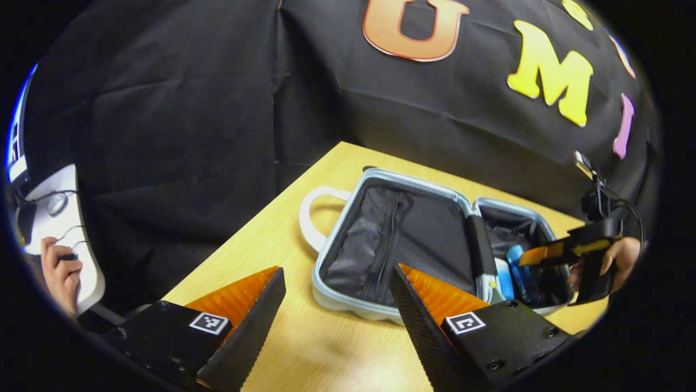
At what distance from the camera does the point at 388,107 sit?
560 millimetres

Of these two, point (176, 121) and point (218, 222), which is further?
point (218, 222)

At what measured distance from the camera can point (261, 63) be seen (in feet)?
1.702

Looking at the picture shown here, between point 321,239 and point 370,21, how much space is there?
64.1cm

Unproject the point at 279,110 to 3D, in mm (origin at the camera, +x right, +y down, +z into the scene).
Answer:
(-224, -316, 644)

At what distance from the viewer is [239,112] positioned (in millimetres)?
577

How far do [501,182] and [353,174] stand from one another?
1.560 feet

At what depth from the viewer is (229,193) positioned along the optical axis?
70.9 cm

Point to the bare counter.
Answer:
[316,368]

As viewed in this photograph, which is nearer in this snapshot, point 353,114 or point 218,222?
point 353,114

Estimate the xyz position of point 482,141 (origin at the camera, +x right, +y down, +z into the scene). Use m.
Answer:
(0.386, -0.169, 0.522)

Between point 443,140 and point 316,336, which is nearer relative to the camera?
point 316,336

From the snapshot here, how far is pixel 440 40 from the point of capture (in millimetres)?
409

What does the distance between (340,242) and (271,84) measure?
0.608 meters

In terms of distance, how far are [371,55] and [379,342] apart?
68.7 cm

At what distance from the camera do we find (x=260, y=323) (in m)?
0.090

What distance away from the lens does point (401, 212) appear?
350 millimetres

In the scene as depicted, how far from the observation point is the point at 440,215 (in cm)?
35.3
